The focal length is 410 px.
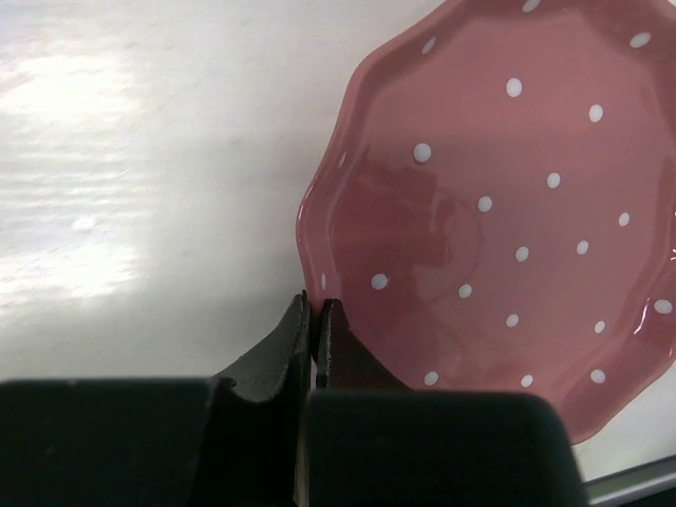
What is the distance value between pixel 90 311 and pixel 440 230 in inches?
5.08

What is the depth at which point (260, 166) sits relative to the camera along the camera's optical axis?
0.144 meters

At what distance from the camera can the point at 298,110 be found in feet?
0.468

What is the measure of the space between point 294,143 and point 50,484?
0.424 feet

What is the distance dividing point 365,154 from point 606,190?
108 mm

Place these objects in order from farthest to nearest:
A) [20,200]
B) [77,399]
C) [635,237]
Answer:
[635,237] > [20,200] > [77,399]

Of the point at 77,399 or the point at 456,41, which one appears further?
the point at 456,41

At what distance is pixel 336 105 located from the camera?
146mm

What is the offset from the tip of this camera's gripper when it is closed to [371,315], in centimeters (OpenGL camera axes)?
(1.9, -0.5, -1.1)

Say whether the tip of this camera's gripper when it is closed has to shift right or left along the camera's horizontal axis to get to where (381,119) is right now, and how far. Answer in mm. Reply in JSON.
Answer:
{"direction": "right", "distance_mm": 22}

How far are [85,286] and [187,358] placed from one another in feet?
0.142

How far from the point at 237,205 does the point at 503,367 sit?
134mm

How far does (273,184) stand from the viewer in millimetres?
147

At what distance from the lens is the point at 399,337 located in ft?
0.544

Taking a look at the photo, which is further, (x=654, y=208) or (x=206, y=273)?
(x=654, y=208)

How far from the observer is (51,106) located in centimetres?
12.3

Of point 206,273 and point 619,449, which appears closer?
point 206,273

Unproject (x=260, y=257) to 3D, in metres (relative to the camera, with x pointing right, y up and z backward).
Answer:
(-0.028, 0.000, -0.152)

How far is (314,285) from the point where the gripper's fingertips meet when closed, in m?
0.010

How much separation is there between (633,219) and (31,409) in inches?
8.56

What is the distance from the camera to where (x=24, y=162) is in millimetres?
125

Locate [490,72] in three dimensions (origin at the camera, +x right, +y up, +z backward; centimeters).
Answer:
(5.6, 6.6, -14.8)

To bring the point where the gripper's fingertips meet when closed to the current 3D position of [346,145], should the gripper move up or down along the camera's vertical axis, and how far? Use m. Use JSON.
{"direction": "up", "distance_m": 0.056}

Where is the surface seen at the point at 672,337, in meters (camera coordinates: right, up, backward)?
(0.158, -0.038, -0.193)

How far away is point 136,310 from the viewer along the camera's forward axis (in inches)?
5.69

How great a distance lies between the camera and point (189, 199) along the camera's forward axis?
0.140 metres

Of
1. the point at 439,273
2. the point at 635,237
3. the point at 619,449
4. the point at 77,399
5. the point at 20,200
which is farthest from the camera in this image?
the point at 619,449
